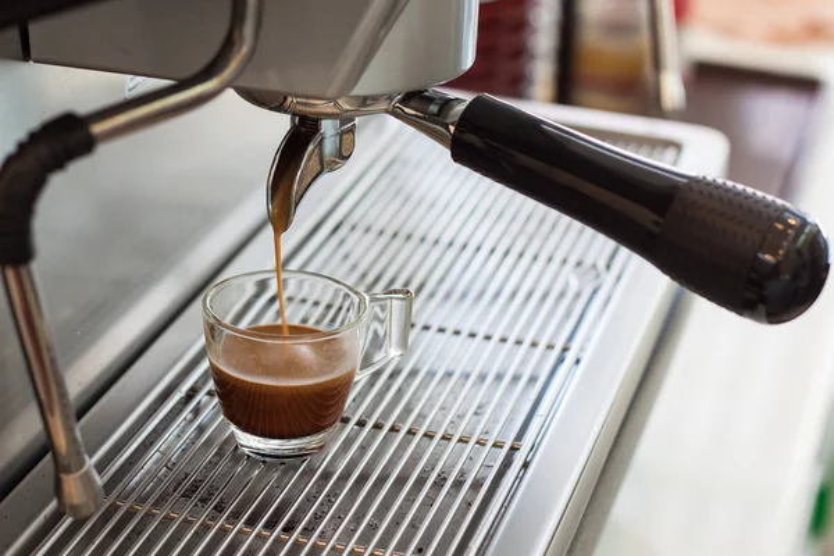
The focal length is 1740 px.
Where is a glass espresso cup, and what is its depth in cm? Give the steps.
Pixel: (300, 360)
Edges: (220, 402), (409, 291)
Apparent size = √((409 - 220)² + (402 - 291)²) = 219 px
Real size ≈ 7.9 cm
Depth = focal length × real size / apparent size = 1740 × 7.9 / 219 = 62.8 cm
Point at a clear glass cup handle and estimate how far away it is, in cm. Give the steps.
Pixel: (387, 330)
Edges: (363, 377), (401, 289)
Apparent size = √((401 - 363)² + (377 - 289)²) = 96 px
Real size ≈ 3.6 cm
Depth = focal length × real size / apparent size = 1740 × 3.6 / 96 = 65.2 cm
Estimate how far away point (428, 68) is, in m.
0.563
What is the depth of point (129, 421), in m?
0.645
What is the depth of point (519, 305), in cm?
73.7
